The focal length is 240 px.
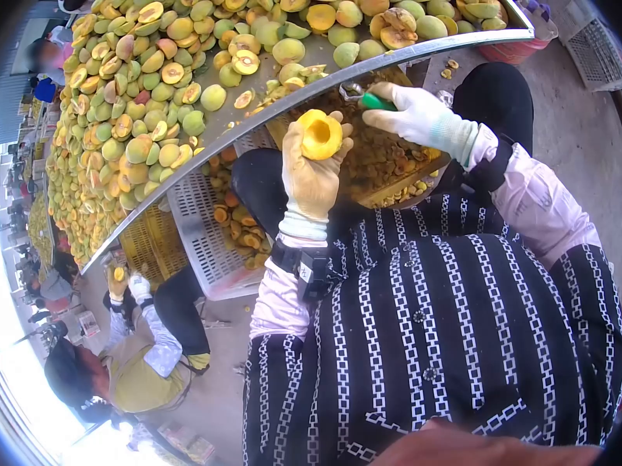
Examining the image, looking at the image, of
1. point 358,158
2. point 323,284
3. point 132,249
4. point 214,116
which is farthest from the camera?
point 132,249

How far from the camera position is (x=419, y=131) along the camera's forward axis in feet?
0.722

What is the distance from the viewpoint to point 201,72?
0.459 meters

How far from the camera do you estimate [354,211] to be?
429mm

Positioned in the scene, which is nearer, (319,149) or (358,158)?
(319,149)

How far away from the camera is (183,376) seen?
2.370 ft

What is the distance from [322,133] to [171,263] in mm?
949

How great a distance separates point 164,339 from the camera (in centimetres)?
66.1

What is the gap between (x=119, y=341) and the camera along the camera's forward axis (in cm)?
69.2

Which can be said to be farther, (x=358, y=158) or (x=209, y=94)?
(x=358, y=158)

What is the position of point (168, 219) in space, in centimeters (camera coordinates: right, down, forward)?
(-67.4, -6.3, 98.3)

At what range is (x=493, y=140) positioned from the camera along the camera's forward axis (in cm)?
18.1

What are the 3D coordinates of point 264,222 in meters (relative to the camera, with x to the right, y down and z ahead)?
(-0.088, -0.021, 0.440)

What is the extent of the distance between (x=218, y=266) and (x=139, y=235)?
69.2cm

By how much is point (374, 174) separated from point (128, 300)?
3.796ft

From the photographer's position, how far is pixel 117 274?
0.802 meters

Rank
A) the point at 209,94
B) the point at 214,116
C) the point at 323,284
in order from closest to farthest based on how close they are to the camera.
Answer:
1. the point at 323,284
2. the point at 209,94
3. the point at 214,116

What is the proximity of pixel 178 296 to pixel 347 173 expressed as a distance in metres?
0.659

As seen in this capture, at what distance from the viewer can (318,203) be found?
30.1cm

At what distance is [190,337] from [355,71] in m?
0.915

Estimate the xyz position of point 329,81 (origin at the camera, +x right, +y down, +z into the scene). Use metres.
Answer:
(0.030, -0.239, 0.320)

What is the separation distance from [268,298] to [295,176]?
0.539 ft
